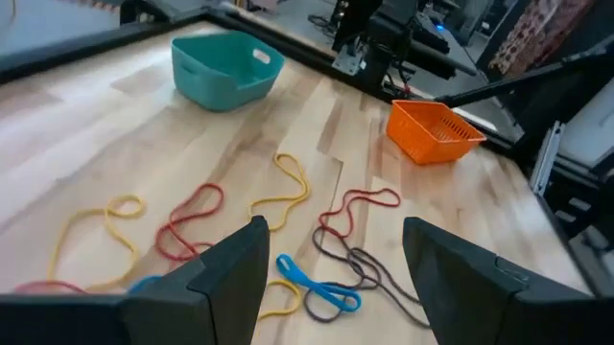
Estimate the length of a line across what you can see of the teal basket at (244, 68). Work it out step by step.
Actual size ~ 16.0 cm
Opposite edges: (173, 76), (282, 66)
Size in the image = sqrt((282 - 173)**2 + (76 - 66)**2) = 109 px
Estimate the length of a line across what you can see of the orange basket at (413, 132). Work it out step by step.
Actual size ~ 15.3 cm
Opposite edges: (392, 103), (460, 157)
Size in the image = sqrt((460 - 392)**2 + (157 - 103)**2) = 87 px
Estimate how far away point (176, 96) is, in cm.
40.6
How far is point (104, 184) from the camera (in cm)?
27.1
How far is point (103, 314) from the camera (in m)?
0.035
